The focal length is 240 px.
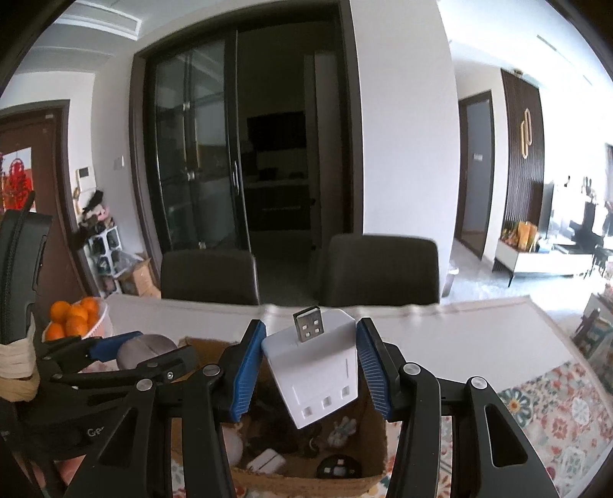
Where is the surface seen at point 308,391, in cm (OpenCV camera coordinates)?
(-0.1, 6.7, 11.2)

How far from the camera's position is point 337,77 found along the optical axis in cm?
112.4

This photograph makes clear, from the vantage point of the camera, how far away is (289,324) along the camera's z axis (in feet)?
1.71

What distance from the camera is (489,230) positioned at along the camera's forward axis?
84.57 inches

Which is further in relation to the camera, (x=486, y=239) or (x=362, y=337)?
(x=486, y=239)

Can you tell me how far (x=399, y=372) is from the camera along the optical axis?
3.00 inches

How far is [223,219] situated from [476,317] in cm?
147.6

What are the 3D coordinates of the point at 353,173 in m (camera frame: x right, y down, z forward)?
(0.237, -0.493, 1.211)

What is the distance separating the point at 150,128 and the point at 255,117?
190.5 cm

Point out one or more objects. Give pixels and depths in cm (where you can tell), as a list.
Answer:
- case (146, 347): 13.3 cm
- box (276, 479)
- white plug (318, 372): 11.2 cm

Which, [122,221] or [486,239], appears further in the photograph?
[486,239]

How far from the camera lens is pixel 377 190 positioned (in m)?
1.21

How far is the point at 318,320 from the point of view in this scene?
0.11 metres

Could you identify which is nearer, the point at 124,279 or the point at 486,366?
the point at 486,366

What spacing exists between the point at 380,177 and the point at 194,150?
1.18 m

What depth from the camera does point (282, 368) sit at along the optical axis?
0.343ft

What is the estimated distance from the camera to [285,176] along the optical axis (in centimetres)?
311.4

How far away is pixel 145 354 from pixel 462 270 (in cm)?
271.2
